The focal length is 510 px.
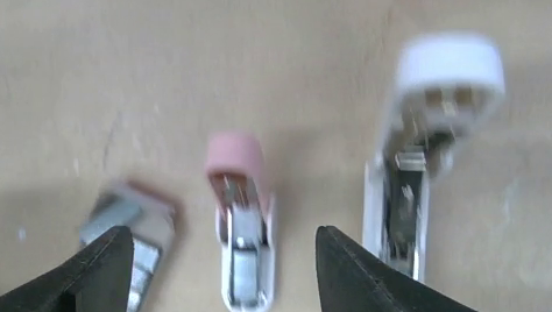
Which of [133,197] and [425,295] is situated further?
[133,197]

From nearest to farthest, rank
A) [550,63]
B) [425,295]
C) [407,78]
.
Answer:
[425,295] → [407,78] → [550,63]

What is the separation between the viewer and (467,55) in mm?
141

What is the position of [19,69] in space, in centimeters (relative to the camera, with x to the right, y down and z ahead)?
(-14.2, -4.8, 26.9)

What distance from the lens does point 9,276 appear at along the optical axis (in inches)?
10.95

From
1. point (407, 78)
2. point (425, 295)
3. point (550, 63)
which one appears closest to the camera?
point (425, 295)

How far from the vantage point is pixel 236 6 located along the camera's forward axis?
25.6 centimetres

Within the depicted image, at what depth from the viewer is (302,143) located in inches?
10.13

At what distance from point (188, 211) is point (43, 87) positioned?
0.10 m

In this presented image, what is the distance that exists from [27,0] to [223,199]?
0.16 metres

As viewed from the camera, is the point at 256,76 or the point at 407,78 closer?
the point at 407,78

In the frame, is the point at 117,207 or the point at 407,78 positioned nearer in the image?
the point at 407,78

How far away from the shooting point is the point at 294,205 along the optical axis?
0.26 m

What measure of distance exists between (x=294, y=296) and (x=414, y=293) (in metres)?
0.18

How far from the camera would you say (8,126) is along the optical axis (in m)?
0.27

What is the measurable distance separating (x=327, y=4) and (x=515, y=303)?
172 millimetres

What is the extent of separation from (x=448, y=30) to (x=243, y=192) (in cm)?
12.4

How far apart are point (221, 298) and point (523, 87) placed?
18.0 centimetres

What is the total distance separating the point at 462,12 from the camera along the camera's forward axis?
0.25 meters

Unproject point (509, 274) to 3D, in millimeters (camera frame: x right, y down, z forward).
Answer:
(112, 58, 253)

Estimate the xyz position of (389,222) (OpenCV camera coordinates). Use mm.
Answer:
(49, 30, 225)

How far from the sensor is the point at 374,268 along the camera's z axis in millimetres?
109

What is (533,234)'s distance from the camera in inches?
9.85
